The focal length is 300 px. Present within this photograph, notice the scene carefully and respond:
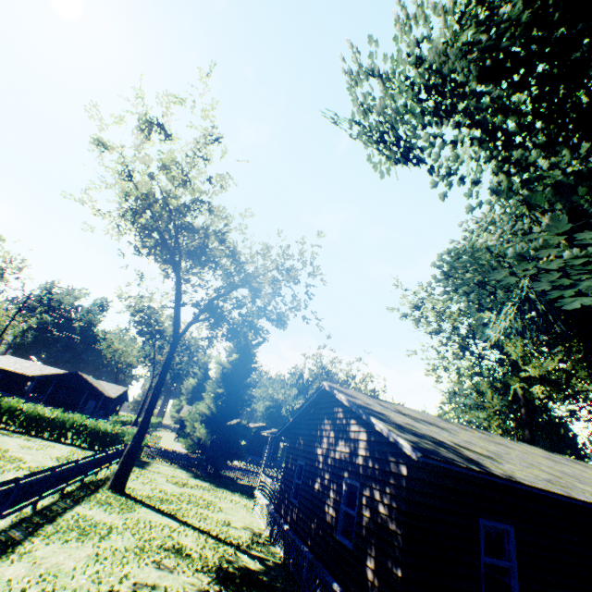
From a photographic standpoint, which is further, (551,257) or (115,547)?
(551,257)

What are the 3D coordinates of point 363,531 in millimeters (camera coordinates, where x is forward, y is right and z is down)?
(7805, 1768, 6207)

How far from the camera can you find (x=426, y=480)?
7.14m

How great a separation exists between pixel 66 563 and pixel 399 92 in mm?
15208

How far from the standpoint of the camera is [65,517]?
10477 mm

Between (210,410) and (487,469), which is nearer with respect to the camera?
(487,469)

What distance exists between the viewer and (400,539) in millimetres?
6512

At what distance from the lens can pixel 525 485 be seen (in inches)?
253

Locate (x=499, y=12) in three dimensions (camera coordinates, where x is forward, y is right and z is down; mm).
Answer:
(7117, 4882, -6817)

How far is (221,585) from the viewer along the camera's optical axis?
28.6ft

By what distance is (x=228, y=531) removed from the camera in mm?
13562

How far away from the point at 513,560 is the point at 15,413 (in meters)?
33.7

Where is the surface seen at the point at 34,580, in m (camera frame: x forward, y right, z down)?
(6.77, -5.98, 6.51)

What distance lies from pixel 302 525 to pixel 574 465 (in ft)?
38.1

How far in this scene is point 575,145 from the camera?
6.86 m

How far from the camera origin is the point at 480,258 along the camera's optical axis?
11453mm

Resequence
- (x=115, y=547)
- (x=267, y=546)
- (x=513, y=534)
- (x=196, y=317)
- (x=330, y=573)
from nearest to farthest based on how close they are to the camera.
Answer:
(x=513, y=534)
(x=330, y=573)
(x=115, y=547)
(x=267, y=546)
(x=196, y=317)

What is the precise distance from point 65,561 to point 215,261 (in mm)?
17118

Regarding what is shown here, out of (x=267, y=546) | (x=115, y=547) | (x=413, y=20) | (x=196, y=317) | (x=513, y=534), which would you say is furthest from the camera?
(x=196, y=317)

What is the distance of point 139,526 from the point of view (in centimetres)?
1129

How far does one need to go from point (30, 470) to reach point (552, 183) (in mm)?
25001

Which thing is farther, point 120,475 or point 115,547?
point 120,475

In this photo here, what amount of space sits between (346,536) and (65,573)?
11.1m
